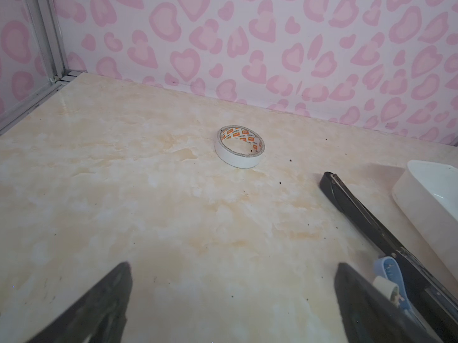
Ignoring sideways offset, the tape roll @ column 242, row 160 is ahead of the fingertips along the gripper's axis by 0.26 metres.
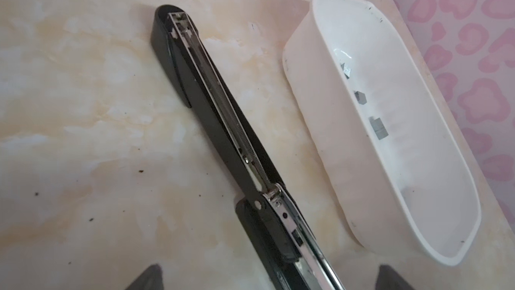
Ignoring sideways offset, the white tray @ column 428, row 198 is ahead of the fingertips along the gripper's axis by 0.17 metres.
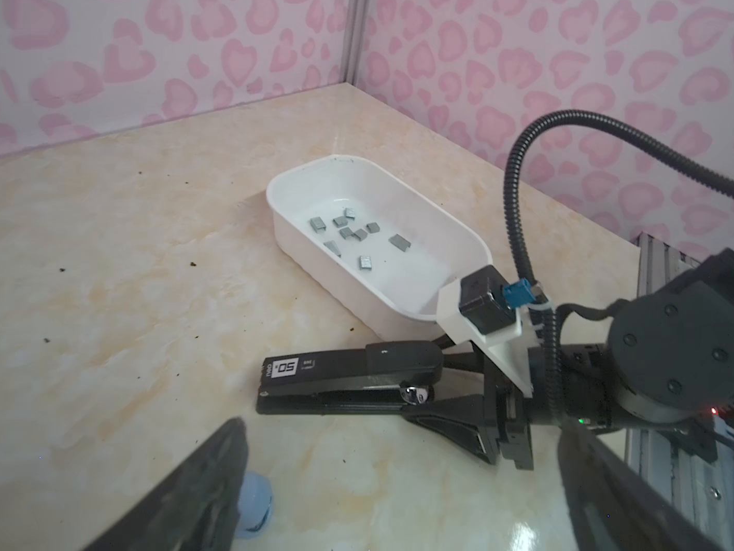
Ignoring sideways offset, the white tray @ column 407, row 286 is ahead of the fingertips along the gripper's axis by 0.29 metres.
